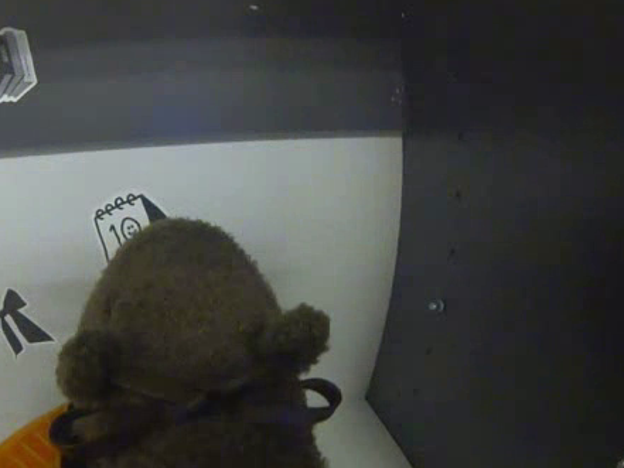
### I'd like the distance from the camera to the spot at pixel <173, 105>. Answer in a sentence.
From the viewpoint of this photo, the spot at pixel <173, 105> is 22.2 cm away.

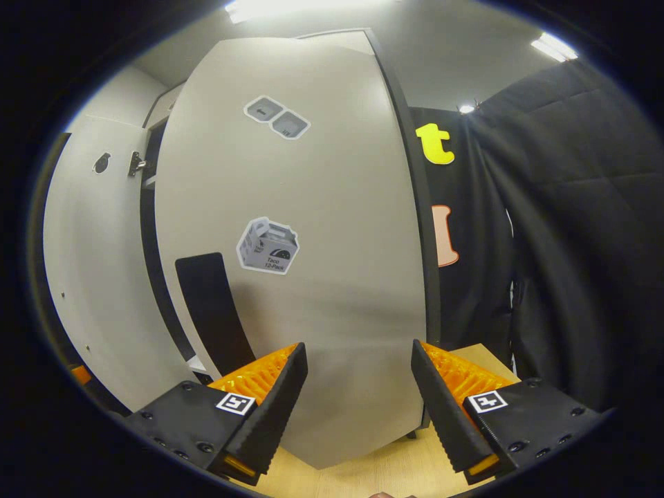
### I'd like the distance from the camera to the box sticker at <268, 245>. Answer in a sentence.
From the viewpoint of this photo, the box sticker at <268, 245> is 21.9 cm away.

